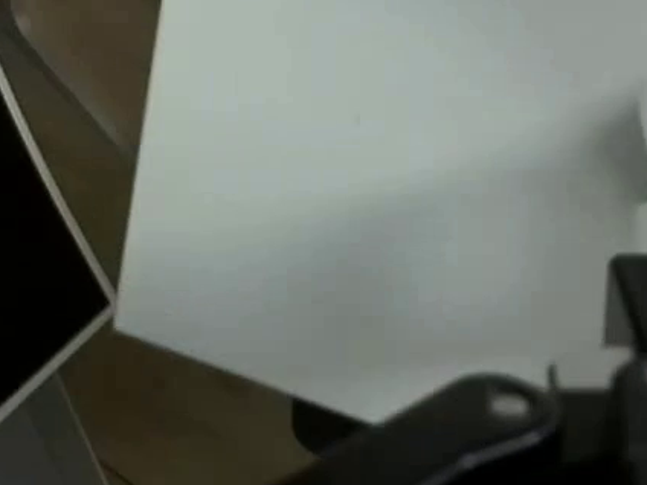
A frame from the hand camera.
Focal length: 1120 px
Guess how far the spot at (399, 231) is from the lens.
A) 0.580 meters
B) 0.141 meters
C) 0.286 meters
A)

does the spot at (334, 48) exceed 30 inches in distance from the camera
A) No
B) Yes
A)

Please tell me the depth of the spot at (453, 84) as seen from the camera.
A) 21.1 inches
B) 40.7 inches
A)

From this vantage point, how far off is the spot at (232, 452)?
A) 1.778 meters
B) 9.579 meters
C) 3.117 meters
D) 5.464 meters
A)

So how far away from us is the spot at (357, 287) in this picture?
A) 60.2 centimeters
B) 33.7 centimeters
A)

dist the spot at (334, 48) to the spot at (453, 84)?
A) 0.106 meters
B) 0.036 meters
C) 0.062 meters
C)

